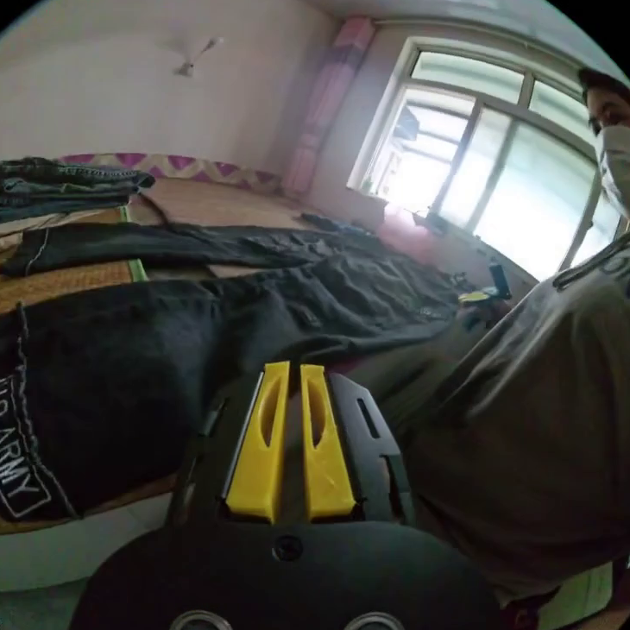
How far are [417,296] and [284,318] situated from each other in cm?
46.0

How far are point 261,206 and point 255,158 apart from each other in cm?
131.1

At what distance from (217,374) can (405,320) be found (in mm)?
367

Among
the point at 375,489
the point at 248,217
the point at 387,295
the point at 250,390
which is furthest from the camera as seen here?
the point at 248,217

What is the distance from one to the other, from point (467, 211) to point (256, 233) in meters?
1.620

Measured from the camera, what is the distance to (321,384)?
0.103m

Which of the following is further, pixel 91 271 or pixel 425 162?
pixel 425 162

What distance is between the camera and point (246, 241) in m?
0.485

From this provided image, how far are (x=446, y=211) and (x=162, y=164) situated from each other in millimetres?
2145

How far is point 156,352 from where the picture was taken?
0.502 ft

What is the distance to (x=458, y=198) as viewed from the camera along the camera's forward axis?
1506 mm

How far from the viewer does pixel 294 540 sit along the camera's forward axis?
1.56 inches

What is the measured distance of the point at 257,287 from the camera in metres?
0.301

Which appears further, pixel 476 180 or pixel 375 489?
pixel 476 180

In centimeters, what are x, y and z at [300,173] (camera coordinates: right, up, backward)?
(-11.0, 130.6, -206.4)

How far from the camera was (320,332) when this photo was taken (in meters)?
0.289

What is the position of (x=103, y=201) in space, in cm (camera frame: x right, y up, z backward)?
(-44.6, 27.4, -38.0)

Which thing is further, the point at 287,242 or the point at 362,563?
the point at 287,242

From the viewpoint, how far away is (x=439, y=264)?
5.037 feet

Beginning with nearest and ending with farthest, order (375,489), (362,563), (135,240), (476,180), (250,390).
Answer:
(362,563), (375,489), (250,390), (135,240), (476,180)

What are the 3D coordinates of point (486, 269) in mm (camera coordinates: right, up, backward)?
(1124, 341, -1394)

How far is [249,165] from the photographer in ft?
6.616

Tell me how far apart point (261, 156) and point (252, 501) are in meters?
2.558
